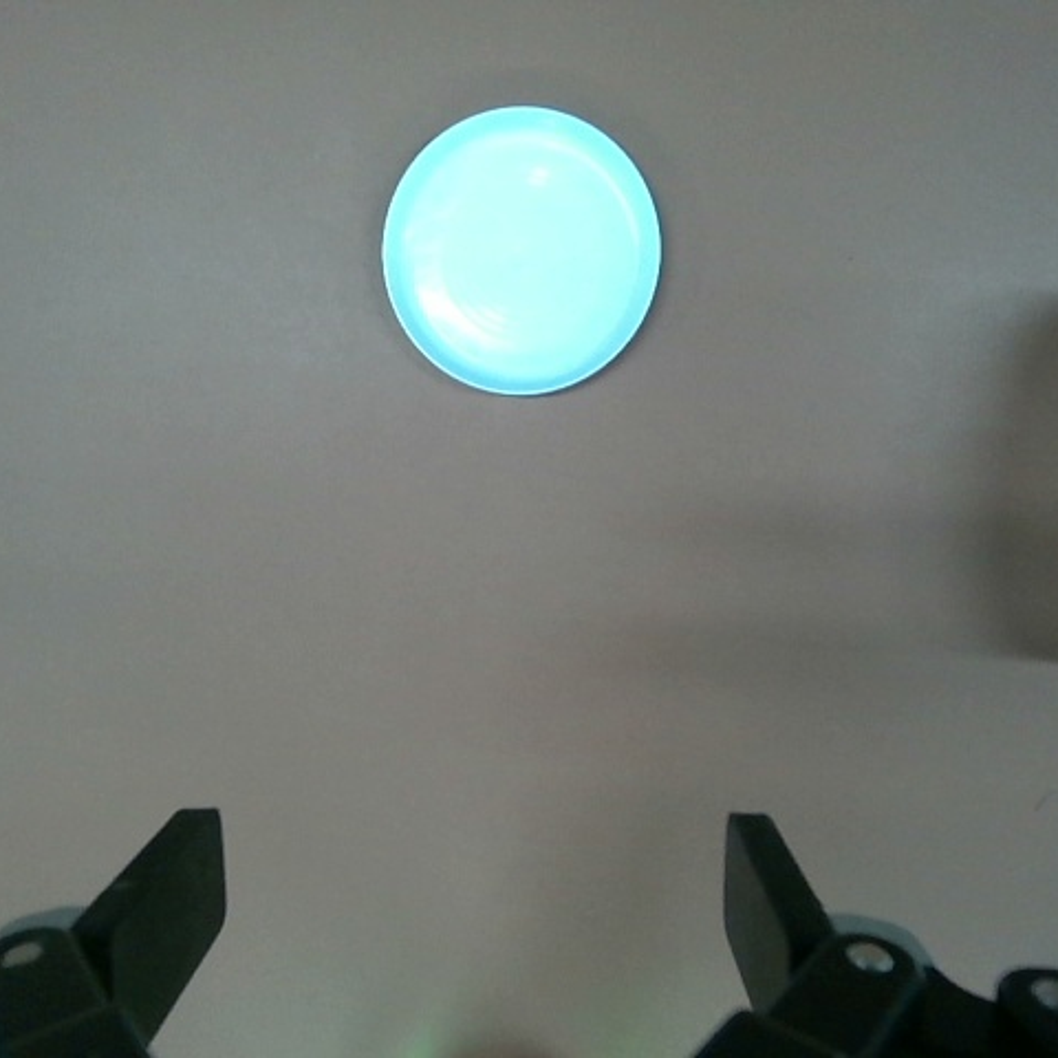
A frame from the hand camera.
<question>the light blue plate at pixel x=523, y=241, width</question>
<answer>Maybe 18.4cm.</answer>
